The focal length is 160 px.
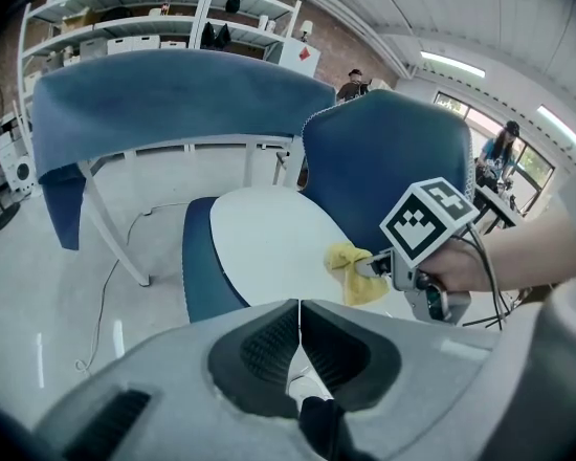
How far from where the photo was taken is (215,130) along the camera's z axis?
1.066ft

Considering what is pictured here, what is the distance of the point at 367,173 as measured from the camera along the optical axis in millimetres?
341

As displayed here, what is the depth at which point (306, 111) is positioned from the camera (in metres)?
0.407

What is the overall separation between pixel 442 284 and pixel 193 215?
0.490 m

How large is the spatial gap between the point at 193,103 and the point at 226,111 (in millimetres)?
80

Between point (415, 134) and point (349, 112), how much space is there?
19.1cm

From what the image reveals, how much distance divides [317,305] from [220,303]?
207 mm

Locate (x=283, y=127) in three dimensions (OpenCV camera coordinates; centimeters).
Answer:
(-1.8, -30.5, 41.5)

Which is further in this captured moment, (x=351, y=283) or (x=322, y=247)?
(x=322, y=247)

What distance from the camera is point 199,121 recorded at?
290mm

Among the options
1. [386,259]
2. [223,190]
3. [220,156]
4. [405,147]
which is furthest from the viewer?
[220,156]

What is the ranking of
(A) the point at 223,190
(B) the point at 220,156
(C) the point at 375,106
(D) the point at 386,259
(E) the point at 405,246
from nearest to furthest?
(E) the point at 405,246 < (D) the point at 386,259 < (C) the point at 375,106 < (A) the point at 223,190 < (B) the point at 220,156

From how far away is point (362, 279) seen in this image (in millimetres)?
266

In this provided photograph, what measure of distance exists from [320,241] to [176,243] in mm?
800

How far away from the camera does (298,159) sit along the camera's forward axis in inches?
22.78

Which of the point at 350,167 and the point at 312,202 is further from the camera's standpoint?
the point at 312,202

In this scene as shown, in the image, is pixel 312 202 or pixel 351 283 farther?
pixel 312 202

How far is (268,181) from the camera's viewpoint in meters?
1.430

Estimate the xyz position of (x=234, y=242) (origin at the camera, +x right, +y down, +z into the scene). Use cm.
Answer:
(-11.0, 2.5, 31.6)

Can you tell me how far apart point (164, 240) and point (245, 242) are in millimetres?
743

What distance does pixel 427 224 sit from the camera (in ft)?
0.394

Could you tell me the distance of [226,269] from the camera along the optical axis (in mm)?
273

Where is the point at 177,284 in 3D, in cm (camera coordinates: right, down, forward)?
(-50.7, 25.0, 63.5)
